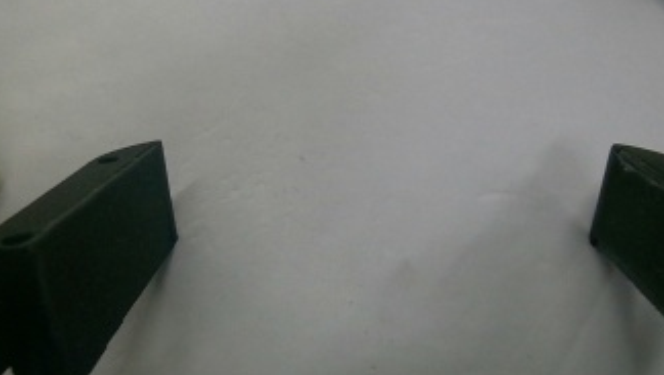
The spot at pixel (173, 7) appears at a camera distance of twelve centimetres.
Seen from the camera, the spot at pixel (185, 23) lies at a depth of twelve centimetres.
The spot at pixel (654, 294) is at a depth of seven centimetres.
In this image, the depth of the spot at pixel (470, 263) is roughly ten centimetres.
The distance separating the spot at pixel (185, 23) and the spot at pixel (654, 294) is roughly twelve centimetres.
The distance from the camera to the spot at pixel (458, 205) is ten centimetres.
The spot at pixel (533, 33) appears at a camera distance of twelve centimetres.
